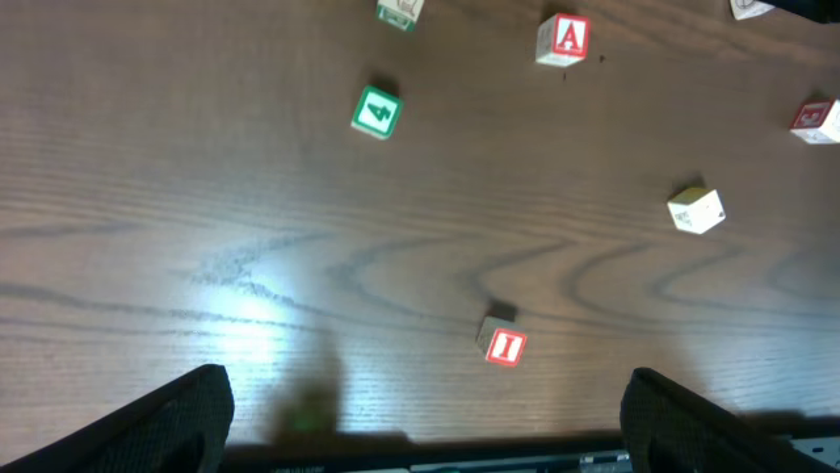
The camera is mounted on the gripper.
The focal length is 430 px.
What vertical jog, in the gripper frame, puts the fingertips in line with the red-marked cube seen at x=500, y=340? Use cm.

16.8 centimetres down

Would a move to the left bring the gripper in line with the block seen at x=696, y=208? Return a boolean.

false

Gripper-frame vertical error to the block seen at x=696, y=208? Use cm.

7.2 centimetres down

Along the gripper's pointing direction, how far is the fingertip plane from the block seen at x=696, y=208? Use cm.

28.3 centimetres

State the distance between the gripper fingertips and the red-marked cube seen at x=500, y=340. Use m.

0.284 metres

